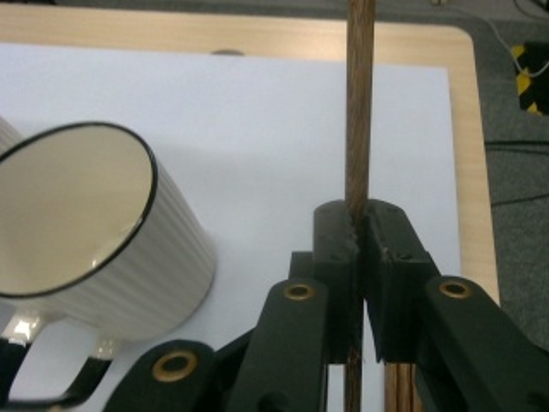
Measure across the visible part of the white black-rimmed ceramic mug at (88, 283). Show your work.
Physical span ~ 12.9 cm
Edge pixels: (73, 124), (98, 382)
Apparent span = sqrt((98 - 73)**2 + (382 - 124)**2) = 259 px
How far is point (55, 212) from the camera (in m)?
0.20
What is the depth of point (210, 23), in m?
0.41
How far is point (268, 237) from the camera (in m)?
0.25
